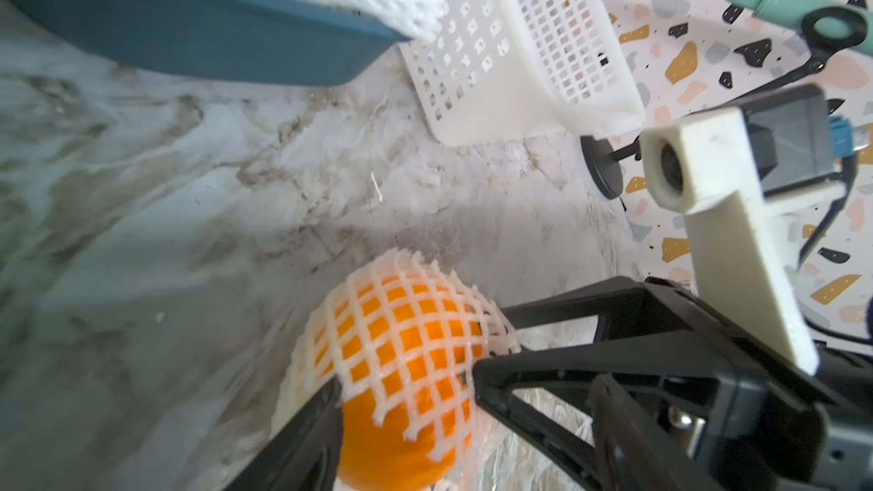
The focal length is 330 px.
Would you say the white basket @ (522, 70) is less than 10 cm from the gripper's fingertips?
no
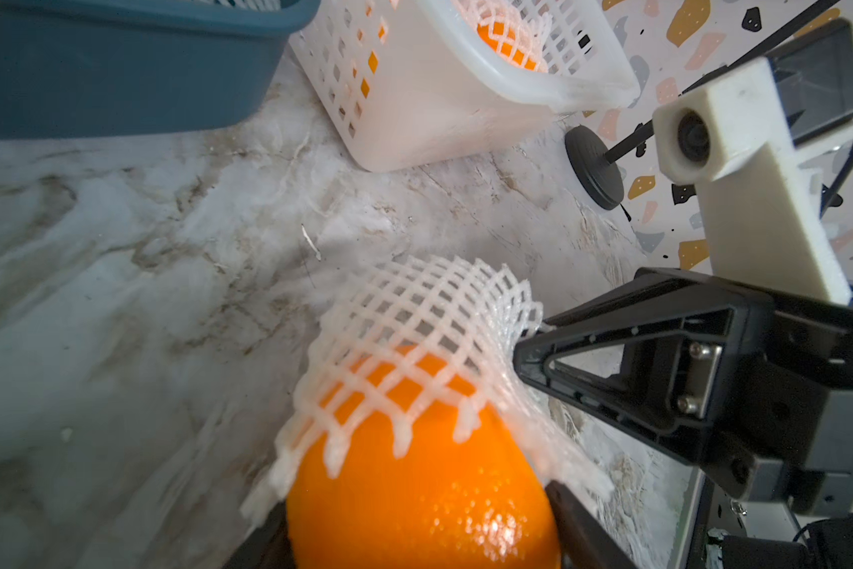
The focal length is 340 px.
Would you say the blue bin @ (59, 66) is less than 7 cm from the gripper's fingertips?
no
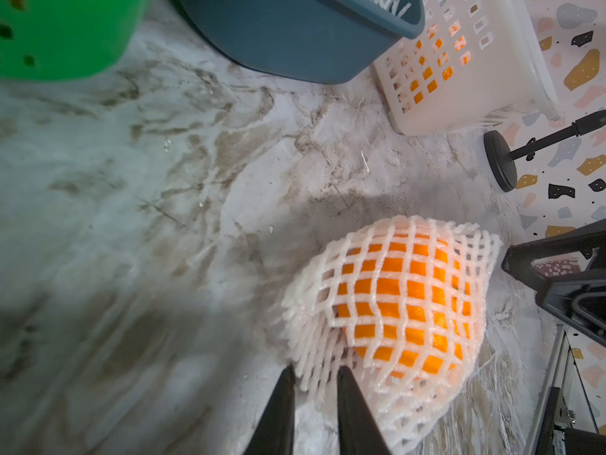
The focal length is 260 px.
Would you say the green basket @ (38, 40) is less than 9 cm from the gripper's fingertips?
no
